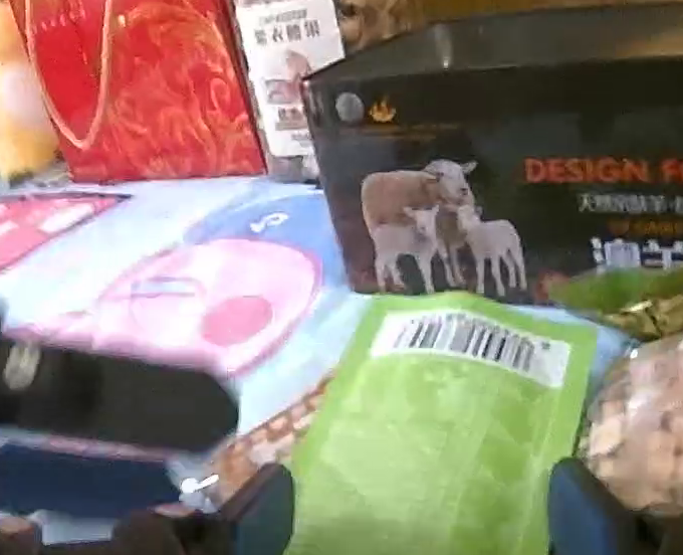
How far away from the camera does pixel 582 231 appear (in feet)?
0.721

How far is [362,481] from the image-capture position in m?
0.167

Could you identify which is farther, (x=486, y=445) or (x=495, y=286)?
(x=495, y=286)

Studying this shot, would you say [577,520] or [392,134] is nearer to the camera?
[577,520]

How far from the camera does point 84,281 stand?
0.364 metres

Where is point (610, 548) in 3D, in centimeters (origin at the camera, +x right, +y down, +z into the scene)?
(3.3, 3.4, 8.5)

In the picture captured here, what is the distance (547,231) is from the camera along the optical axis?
8.92 inches

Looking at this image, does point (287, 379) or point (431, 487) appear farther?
point (287, 379)

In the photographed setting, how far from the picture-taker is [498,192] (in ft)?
0.753

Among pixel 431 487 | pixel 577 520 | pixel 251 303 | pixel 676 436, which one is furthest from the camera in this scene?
pixel 251 303

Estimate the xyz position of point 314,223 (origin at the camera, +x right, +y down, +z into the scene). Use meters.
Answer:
(-0.013, -0.026, 0.355)

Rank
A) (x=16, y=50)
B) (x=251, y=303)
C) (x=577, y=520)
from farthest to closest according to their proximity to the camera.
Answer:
(x=16, y=50)
(x=251, y=303)
(x=577, y=520)

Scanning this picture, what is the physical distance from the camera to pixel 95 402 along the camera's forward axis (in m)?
0.118

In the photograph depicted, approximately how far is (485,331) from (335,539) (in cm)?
7.2

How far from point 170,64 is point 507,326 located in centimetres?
32.6

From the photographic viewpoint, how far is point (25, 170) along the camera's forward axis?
0.609m

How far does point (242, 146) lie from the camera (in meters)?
0.452

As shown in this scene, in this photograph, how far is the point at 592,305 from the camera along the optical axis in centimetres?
19.2

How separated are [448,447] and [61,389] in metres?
0.089

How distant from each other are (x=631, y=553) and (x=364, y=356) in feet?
0.413

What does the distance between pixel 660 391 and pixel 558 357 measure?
3.8 centimetres

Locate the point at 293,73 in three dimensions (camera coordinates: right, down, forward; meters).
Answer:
(-0.026, -0.107, 0.386)

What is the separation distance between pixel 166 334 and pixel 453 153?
136 mm
